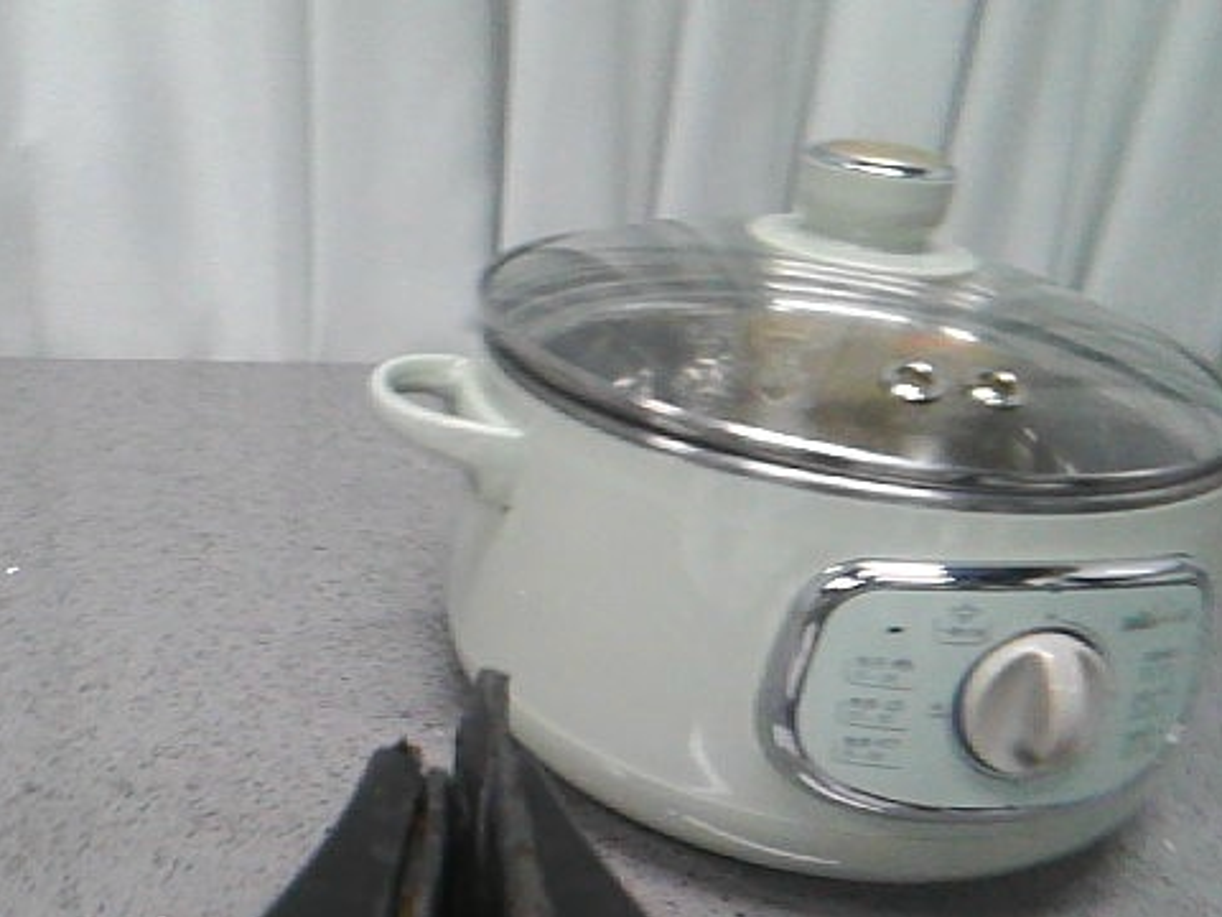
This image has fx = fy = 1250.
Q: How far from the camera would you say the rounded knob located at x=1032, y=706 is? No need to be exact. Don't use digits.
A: Twelve inches.
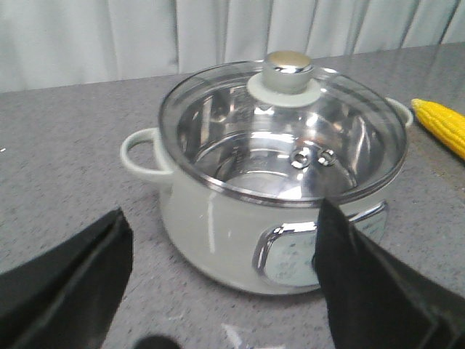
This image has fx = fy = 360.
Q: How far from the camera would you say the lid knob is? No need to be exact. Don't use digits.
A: Twelve inches.
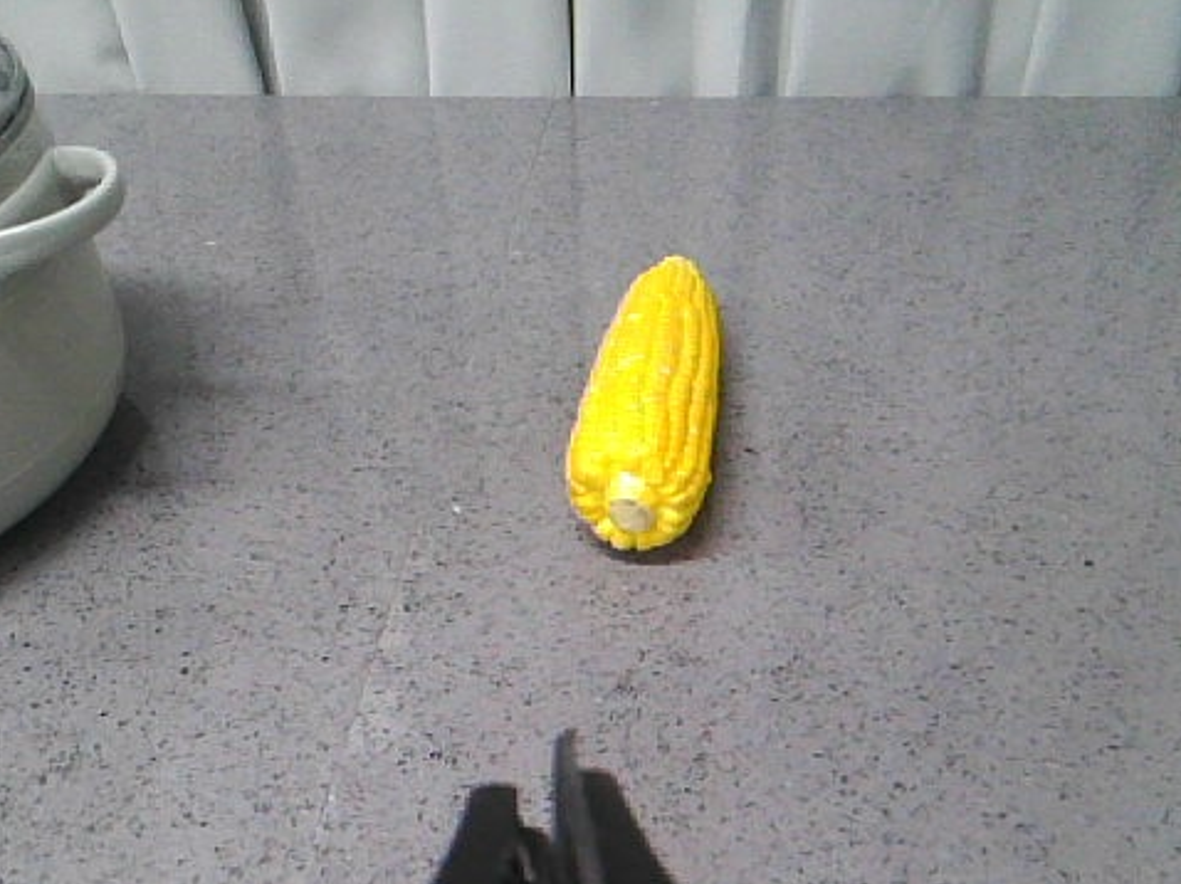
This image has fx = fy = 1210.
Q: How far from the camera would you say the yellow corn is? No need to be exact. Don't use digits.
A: Sixteen inches.
